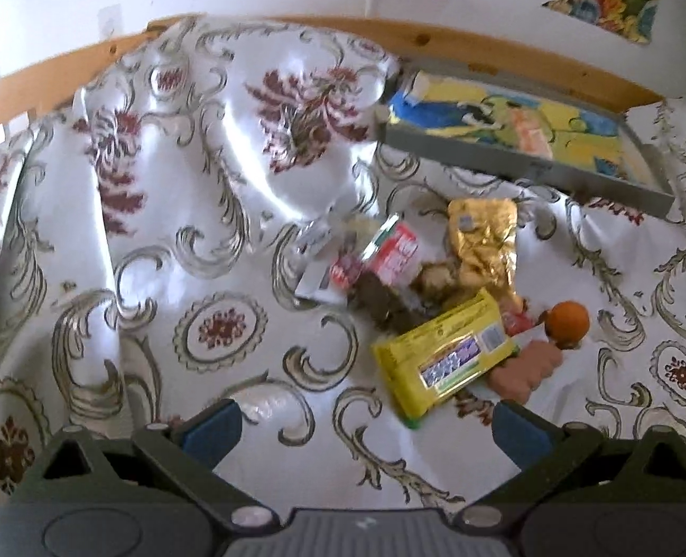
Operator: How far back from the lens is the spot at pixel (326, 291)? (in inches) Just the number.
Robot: 11.4
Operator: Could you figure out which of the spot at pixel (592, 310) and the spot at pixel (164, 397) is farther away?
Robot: spot at pixel (592, 310)
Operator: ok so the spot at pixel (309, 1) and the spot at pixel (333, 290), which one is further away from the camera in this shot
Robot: spot at pixel (309, 1)
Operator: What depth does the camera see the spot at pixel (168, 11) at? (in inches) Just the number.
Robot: 22.8
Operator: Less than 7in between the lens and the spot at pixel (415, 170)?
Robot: no
